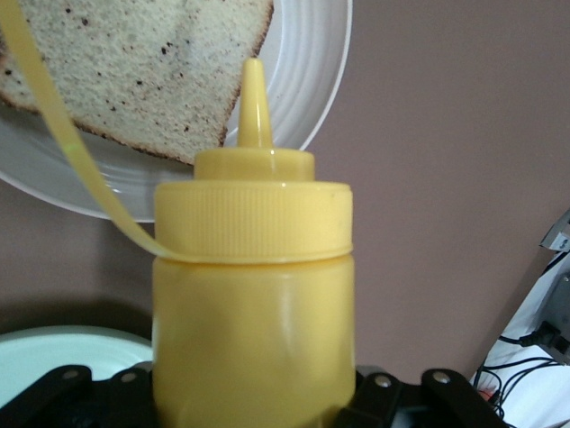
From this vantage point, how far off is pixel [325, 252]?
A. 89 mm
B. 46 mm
A. 89 mm
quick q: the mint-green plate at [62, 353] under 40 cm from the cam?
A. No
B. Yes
B. Yes
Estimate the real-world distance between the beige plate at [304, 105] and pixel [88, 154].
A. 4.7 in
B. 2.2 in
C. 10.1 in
A. 4.7 in
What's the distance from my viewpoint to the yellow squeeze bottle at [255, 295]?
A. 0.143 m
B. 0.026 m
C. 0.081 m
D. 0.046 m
C. 0.081 m
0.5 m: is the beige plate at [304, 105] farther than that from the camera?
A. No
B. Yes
A. No
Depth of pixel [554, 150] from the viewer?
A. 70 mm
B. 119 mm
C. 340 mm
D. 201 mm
C. 340 mm
